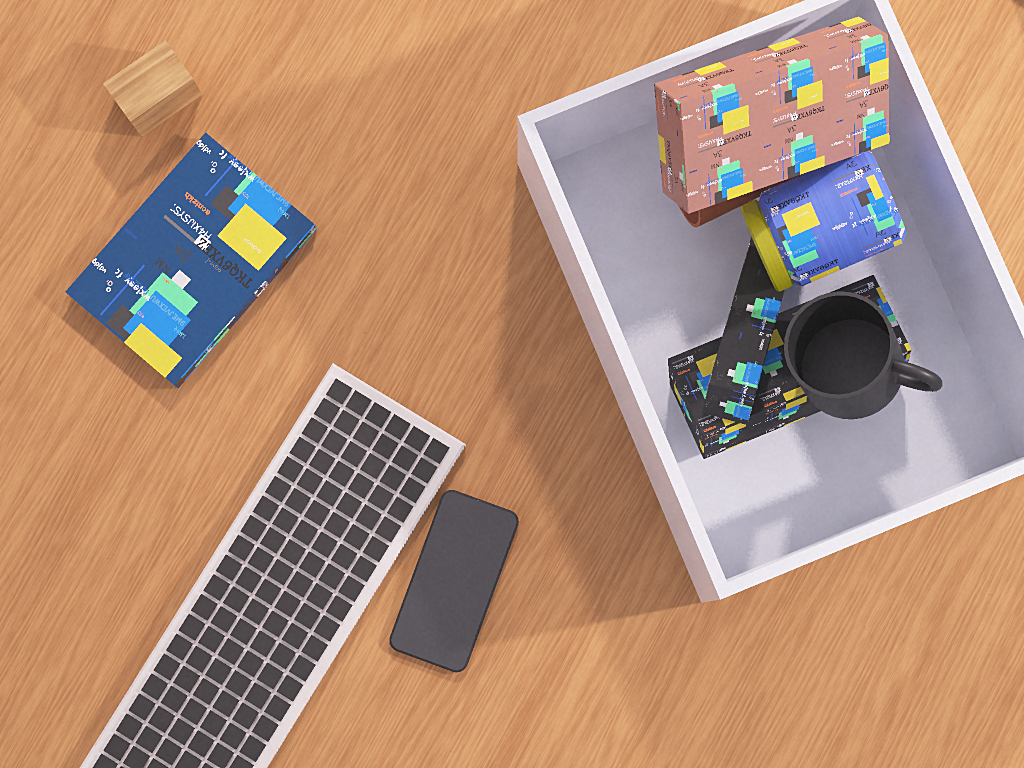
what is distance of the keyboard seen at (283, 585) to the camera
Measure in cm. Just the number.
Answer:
177
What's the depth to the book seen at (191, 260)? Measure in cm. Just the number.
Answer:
180
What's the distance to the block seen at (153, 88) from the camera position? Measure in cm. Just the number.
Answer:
178
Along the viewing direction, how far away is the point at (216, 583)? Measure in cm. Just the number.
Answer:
177
